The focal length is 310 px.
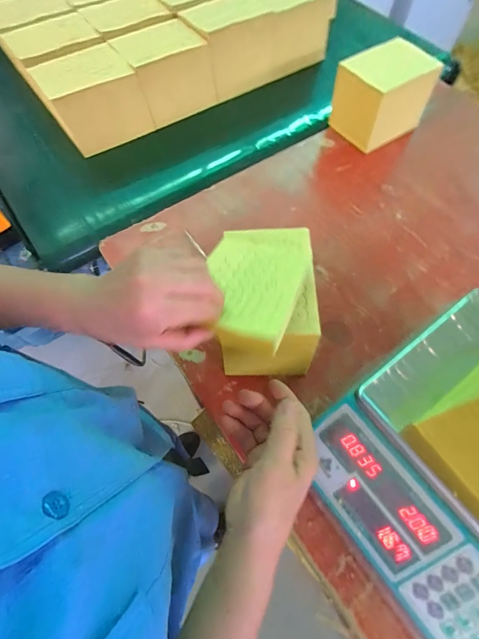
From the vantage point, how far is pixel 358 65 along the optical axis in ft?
2.02

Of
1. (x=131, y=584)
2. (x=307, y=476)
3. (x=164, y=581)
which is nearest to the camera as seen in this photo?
(x=131, y=584)

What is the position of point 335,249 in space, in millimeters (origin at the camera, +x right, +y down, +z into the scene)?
(170, -123, 559)

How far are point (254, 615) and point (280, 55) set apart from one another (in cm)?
96.6

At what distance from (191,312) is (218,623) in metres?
0.24

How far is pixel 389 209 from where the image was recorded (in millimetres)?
602

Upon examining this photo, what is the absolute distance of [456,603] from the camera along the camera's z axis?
0.29 m

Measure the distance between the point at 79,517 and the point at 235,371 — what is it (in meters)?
0.28

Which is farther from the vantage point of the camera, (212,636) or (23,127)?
(23,127)

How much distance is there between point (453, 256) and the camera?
1.817 feet

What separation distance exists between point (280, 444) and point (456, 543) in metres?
0.21

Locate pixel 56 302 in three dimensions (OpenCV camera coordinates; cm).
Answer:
(-16.5, -1.5, 28.6)

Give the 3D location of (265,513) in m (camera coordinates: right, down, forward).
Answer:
(0.021, 0.152, 0.241)

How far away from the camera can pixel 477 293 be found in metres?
0.40

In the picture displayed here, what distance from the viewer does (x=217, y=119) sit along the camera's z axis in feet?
2.41

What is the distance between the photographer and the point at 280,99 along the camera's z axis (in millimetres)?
789

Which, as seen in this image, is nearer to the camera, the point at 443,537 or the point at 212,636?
the point at 212,636

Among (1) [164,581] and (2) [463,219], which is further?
(2) [463,219]

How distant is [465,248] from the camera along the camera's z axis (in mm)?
560

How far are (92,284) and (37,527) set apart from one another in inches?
7.36

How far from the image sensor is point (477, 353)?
382 millimetres

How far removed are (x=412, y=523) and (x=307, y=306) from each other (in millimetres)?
252

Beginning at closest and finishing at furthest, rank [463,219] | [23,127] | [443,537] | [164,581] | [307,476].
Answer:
[164,581] → [307,476] → [443,537] → [463,219] → [23,127]
